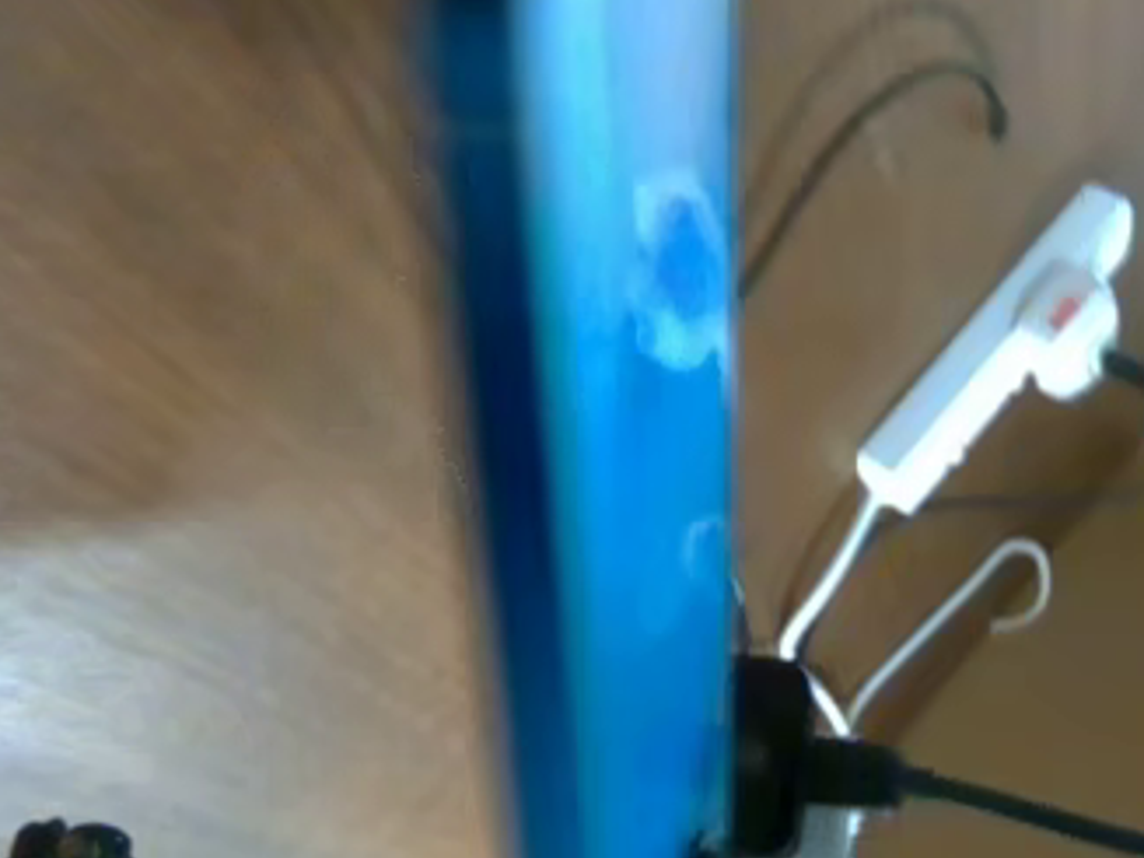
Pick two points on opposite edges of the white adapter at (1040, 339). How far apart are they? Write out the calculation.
True size ~ 19.9 cm
Edge pixels: (896, 510), (1131, 232)
Size in pixels = sqrt((1131 - 896)**2 + (510 - 232)**2) = 364 px
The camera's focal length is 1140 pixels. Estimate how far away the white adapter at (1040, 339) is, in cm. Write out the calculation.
Depth = focal length * true size / size in pixels = 1140 * 19.9 / 364 = 62.3 cm
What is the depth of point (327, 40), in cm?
25.5
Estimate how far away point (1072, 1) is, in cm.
48.4
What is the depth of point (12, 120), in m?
0.218
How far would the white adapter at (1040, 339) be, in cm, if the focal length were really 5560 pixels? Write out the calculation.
Depth = focal length * true size / size in pixels = 5560 * 19.9 / 364 = 304.0 cm
